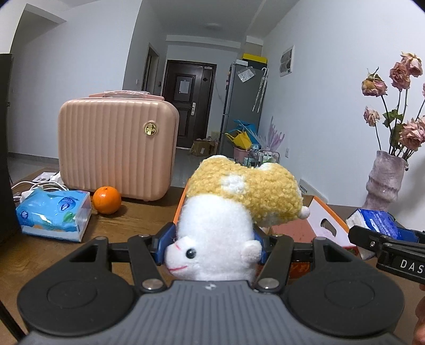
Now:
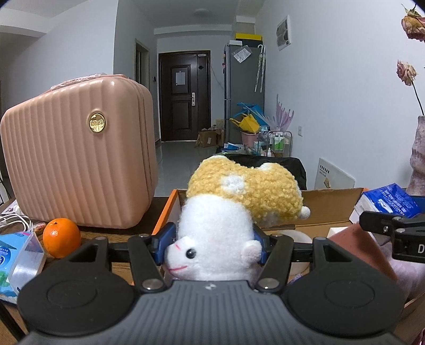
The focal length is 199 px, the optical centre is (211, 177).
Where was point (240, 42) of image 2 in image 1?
[246, 63]
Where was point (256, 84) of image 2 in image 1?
[254, 104]
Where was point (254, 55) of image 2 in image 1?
[257, 76]
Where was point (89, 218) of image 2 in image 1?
[127, 190]
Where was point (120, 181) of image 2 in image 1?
[158, 168]
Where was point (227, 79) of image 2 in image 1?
[228, 96]
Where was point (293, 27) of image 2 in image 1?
[296, 57]
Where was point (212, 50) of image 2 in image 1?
[218, 65]
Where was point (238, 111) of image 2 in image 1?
[234, 127]
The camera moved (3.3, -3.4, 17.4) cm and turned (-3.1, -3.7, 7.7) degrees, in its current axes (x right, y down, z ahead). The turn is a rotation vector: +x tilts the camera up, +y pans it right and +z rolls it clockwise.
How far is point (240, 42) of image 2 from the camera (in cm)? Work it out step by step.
In image 1: (246, 63)
Lens distortion: too large to triangulate
Depth ≈ 233.5 cm
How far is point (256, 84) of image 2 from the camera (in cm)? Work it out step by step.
In image 1: (254, 104)
Lens distortion: too large to triangulate
Depth ≈ 257.2 cm
